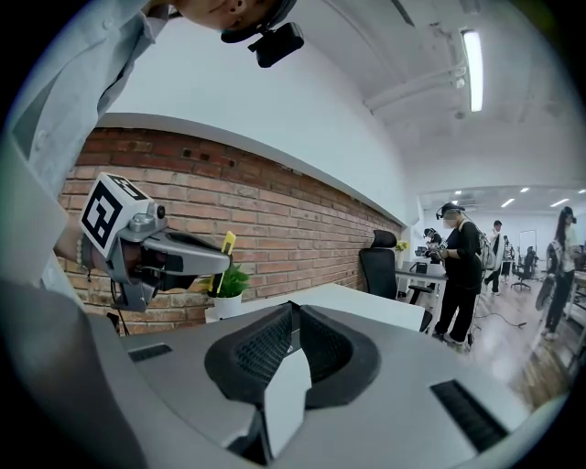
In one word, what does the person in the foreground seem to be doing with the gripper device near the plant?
Grasping
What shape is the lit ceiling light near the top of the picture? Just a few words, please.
A long, thin bar
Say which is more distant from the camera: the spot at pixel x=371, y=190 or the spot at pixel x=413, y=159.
the spot at pixel x=413, y=159
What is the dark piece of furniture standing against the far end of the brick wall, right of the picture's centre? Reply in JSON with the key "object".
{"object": "office chair"}
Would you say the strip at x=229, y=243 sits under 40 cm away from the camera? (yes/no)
yes
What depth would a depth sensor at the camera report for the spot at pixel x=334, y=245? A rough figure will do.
103 cm
